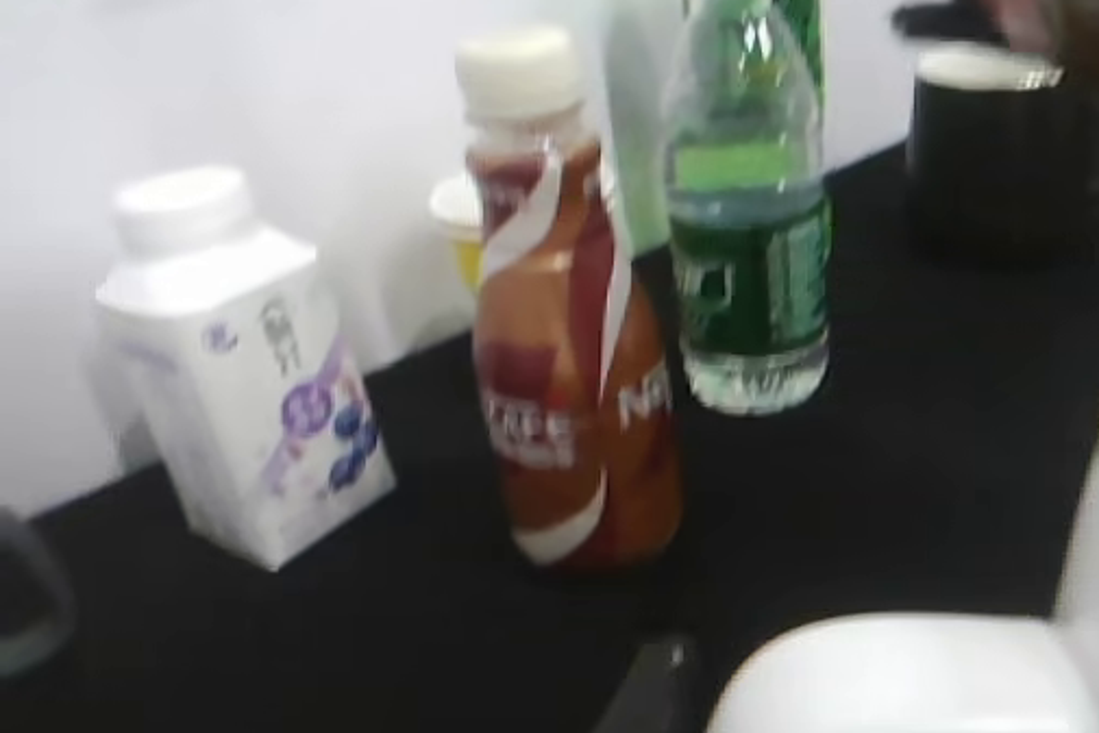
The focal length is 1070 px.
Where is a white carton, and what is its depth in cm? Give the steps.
Pixel: (240, 373)
Edge pixels: (160, 179), (318, 537)
Size in the image = sqrt((318 - 160)^2 + (537 - 179)^2) = 391 px
Real size: about 12.2 cm
Distance = focal length * real size / size in the image = 1070 * 12.2 / 391 = 33.4 cm
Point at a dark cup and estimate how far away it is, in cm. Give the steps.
Pixel: (991, 155)
Edge pixels: (908, 153), (1093, 153)
Size in the image = 1093 - 908 = 185 px
Real size: about 8.6 cm
Distance = focal length * real size / size in the image = 1070 * 8.6 / 185 = 49.7 cm
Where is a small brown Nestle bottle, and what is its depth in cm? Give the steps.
Pixel: (562, 362)
Edge pixels: (523, 31), (600, 569)
Size in the image = sqrt((600 - 523)^2 + (569 - 31)^2) = 543 px
Real size: about 15.3 cm
Distance = focal length * real size / size in the image = 1070 * 15.3 / 543 = 30.1 cm
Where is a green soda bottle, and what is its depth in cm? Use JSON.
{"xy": [747, 231], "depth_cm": 37.5}
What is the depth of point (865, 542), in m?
0.329
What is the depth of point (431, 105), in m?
0.462
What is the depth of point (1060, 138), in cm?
48.7
